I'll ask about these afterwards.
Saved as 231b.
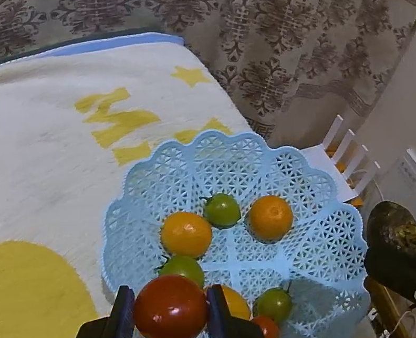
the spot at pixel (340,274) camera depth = 0.247 meters
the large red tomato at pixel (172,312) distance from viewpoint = 0.103 meters
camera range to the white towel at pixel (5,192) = 0.274 meters
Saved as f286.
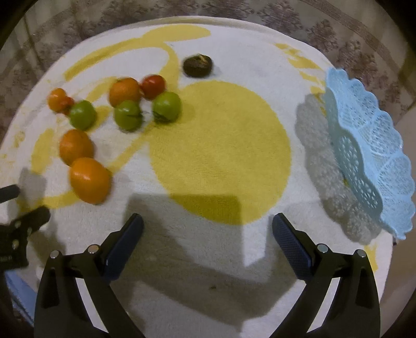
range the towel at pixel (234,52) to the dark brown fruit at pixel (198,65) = 0.094 meters
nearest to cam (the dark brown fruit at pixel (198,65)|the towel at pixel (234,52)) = The dark brown fruit
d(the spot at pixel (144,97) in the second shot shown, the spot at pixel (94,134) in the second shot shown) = 0.070 meters
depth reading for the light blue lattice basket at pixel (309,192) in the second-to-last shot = 0.291 meters
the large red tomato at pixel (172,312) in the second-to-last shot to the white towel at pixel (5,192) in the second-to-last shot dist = 0.256 meters
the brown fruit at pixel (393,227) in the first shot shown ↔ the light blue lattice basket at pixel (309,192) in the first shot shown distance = 0.150 meters
